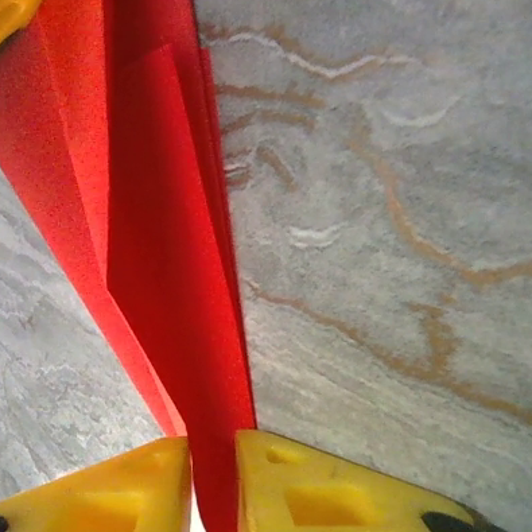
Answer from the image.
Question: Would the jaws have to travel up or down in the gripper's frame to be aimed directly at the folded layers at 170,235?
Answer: Up.

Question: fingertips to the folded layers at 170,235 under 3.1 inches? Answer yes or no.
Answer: Yes.

